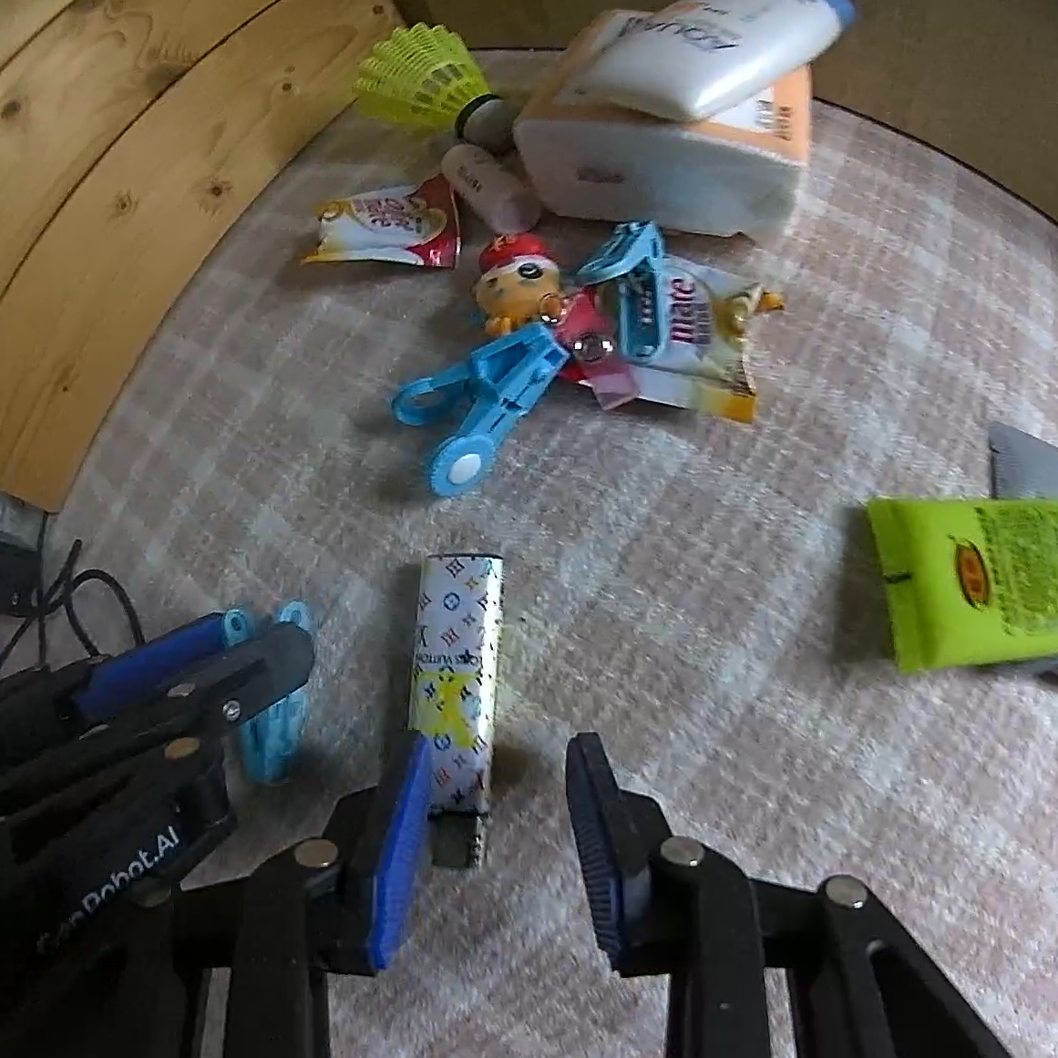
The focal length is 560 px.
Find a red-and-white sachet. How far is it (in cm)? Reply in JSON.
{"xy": [383, 225], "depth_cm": 16.6}
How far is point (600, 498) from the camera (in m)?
0.143
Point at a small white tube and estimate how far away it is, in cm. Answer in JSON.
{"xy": [488, 190], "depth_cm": 15.3}
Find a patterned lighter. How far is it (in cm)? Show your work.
Position in the image: (456, 678)
Edges: (443, 864), (462, 554)
Size in pixels = √((462 − 443)² + (864 − 554)²) = 311 px
Real size ≈ 8.0 cm
Distance from the camera = focal length × real size / size in pixels = 560 × 8.0 / 311 = 14.4 cm
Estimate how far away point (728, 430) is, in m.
0.136
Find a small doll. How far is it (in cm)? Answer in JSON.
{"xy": [524, 276], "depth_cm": 13.8}
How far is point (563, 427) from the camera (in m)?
0.150
